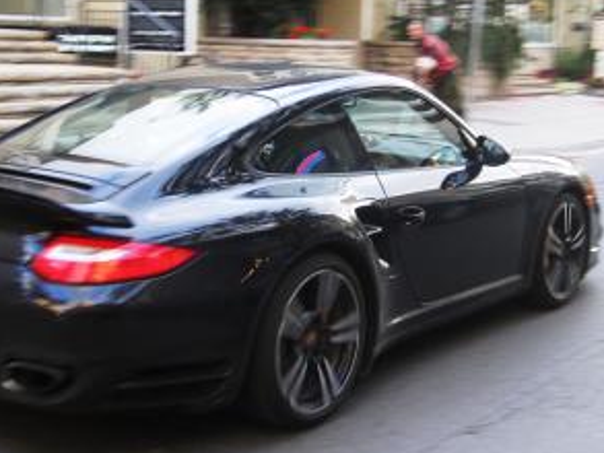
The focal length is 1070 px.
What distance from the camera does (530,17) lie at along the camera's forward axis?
2486 centimetres

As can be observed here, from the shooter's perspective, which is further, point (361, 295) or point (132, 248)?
point (361, 295)

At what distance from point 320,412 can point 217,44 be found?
14440mm

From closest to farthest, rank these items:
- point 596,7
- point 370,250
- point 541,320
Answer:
point 370,250 < point 541,320 < point 596,7

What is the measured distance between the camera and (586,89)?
81.6 ft

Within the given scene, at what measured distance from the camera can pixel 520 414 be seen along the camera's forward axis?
185 inches

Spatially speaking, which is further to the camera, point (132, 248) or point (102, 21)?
point (102, 21)

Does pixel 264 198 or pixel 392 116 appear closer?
pixel 264 198

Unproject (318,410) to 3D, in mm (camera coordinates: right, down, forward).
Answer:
(67, 756, 4462)

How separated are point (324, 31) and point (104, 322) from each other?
17354 mm

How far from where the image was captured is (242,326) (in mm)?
4026

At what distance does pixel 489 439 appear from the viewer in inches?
175

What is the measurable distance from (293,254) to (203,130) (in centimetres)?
66

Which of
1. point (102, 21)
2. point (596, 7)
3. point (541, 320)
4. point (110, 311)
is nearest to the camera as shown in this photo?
point (110, 311)

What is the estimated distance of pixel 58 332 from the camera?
370 cm

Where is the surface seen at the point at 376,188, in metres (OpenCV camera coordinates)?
(0.33, -0.17, 4.80)

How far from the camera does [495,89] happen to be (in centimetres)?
2234

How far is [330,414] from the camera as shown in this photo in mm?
4547

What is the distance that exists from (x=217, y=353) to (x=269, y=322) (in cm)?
26

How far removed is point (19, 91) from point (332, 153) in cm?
934

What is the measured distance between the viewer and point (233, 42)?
59.2ft

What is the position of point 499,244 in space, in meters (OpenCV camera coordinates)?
(1.05, 0.09, 5.67)

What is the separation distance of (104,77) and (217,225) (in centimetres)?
1147
